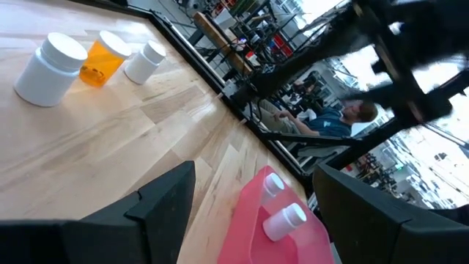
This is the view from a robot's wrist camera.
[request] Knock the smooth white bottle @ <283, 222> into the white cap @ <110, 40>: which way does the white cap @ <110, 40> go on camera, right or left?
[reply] left
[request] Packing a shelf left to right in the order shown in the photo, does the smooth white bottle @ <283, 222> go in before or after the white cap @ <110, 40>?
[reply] after
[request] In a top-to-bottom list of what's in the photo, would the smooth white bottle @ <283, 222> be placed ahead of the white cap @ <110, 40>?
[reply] no
